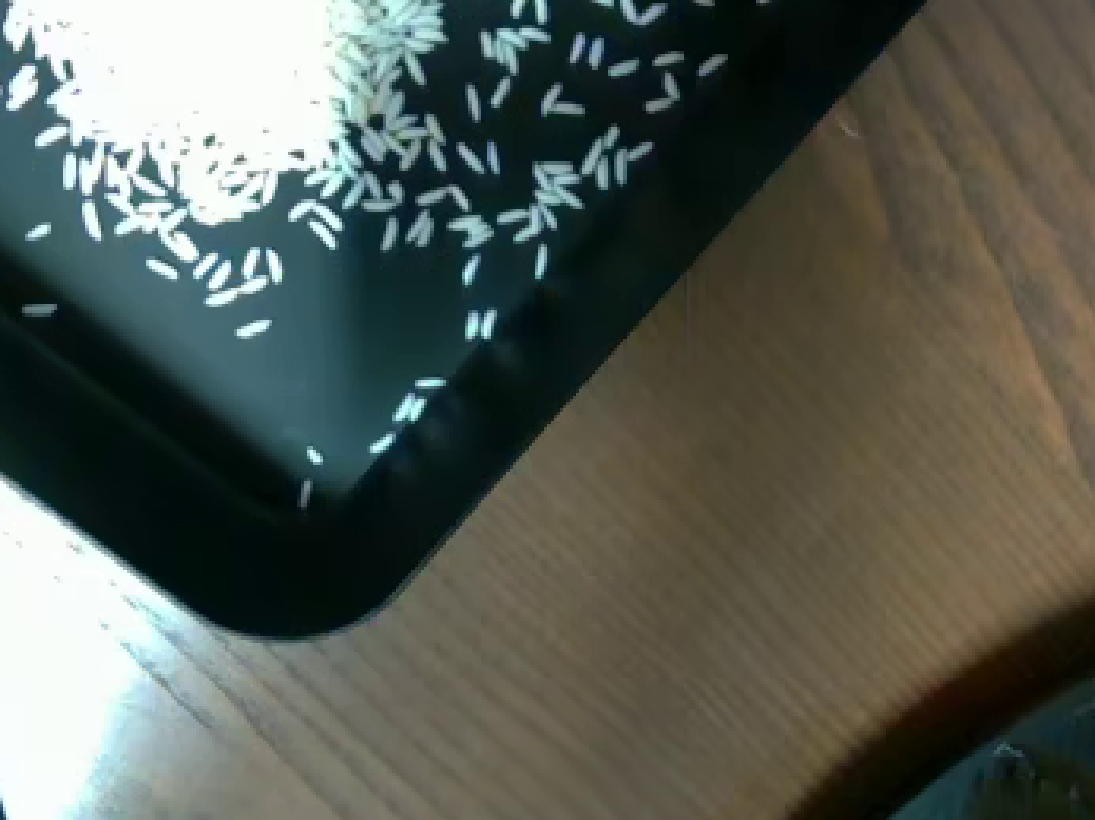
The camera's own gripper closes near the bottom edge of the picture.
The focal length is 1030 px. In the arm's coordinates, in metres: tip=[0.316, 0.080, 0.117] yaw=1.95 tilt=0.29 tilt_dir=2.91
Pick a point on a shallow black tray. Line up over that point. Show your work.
Shallow black tray: pixel (134, 438)
Going straight down, the gripper lands at: (390, 492)
Gap right in the picture ≈ -0.049 m
Gap up in the picture ≈ 0.009 m
Picture right, in the arm's axes = (cos(yaw), sin(yaw)) = (cos(1.95), sin(1.95)) = (-0.370, 0.929)
Picture up, in the arm's axes = (-sin(yaw), cos(yaw)) = (-0.929, -0.370)
Move = gap right × picture right + gap up × picture up = -0.049 × (-0.370, 0.929) + 0.009 × (-0.929, -0.370) = (0.010, -0.049) m
Target = tip + move = (0.316, 0.080) + (0.010, -0.049) = (0.326, 0.031) m
Length of the move = √(0.010² + (-0.049)²) = 0.050 m
Lined up to begin with (within 0.02 m)? 0.050 ≥ 0.02, so no
